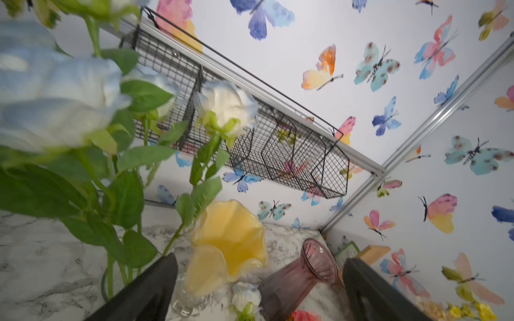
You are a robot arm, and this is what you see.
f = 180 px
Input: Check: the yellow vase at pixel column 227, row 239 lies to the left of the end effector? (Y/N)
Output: Y.
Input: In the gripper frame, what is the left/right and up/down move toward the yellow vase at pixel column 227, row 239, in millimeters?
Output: left: 63, down: 198
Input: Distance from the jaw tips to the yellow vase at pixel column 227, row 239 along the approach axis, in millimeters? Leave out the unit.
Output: 193
